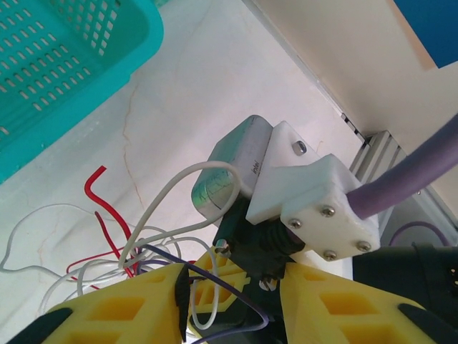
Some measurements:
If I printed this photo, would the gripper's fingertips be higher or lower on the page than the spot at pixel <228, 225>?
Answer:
Lower
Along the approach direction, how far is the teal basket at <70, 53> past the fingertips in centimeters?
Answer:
24.7 centimeters
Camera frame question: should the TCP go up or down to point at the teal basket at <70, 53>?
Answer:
Up
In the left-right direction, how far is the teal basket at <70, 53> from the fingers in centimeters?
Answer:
Left 17.0 centimeters
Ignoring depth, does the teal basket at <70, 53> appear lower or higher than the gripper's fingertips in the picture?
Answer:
Higher
